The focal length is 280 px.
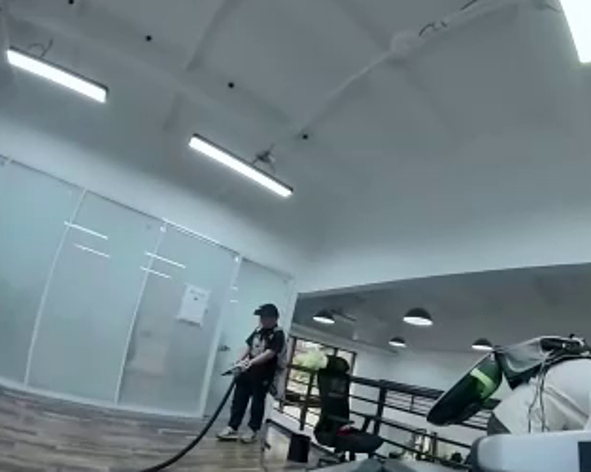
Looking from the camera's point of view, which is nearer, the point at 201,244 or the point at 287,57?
the point at 287,57

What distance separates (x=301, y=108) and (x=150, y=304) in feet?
10.235

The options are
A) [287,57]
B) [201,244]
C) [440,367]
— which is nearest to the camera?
[287,57]

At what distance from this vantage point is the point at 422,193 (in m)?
3.457

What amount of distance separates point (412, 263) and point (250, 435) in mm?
2974

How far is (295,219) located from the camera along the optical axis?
5.167 meters

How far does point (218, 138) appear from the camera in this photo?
436.0cm

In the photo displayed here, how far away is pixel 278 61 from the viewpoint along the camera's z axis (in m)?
3.183

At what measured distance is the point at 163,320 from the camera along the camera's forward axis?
378.0 cm

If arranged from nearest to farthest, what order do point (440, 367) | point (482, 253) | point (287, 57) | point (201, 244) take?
1. point (482, 253)
2. point (287, 57)
3. point (201, 244)
4. point (440, 367)

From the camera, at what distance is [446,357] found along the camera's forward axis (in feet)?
19.404

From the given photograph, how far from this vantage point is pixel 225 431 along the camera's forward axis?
3031 millimetres

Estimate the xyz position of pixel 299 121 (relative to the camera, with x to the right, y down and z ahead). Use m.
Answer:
(0.009, -1.469, 3.799)

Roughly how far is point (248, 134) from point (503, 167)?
10.669ft

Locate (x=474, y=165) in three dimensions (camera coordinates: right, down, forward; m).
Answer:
(1.984, -0.930, 2.936)

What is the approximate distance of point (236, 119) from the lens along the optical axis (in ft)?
12.550

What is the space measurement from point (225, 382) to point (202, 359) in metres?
0.493

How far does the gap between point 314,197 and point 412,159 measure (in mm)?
1779

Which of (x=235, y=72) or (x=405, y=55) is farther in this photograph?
(x=235, y=72)

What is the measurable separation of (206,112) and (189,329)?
2906 millimetres

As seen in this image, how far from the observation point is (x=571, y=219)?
1.769 m

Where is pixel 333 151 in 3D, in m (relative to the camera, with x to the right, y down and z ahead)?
(0.490, -1.183, 4.086)

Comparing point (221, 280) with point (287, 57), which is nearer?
point (287, 57)
